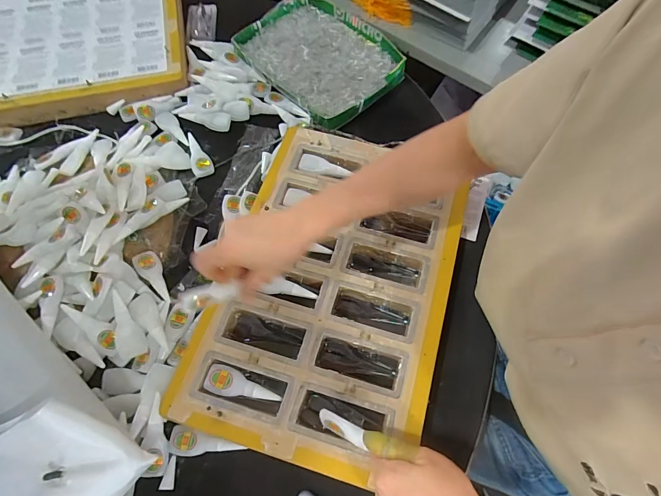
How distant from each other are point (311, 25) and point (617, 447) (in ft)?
2.60

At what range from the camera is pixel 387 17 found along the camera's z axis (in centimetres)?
74.2

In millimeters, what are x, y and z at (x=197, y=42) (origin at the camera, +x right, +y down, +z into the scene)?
(-259, -401, 714)

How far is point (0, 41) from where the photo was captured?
65.9 cm

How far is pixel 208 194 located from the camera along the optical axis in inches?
21.75

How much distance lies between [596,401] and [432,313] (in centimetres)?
21.9

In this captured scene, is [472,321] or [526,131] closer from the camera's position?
[526,131]

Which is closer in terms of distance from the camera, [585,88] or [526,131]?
[585,88]

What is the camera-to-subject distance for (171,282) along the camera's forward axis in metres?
0.48

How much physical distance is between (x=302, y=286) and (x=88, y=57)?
57.7 cm

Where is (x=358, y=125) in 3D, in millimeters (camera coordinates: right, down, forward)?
(47, -198, 577)

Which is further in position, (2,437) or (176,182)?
(176,182)

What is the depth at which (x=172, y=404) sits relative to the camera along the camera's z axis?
1.265 ft

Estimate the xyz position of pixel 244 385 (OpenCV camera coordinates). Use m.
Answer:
(-0.096, 0.155, 0.396)

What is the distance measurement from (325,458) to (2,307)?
409mm

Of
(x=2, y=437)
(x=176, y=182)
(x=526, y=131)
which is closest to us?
(x=526, y=131)

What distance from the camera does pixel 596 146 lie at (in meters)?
0.21

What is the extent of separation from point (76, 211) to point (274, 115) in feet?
1.08

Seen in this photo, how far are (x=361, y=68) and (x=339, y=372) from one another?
1.778ft

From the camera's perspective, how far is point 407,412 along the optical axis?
14.66 inches

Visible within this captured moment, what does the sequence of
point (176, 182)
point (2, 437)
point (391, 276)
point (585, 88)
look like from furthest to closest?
point (176, 182) → point (391, 276) → point (2, 437) → point (585, 88)

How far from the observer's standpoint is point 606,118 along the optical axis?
0.650 feet

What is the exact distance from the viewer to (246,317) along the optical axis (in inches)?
16.73
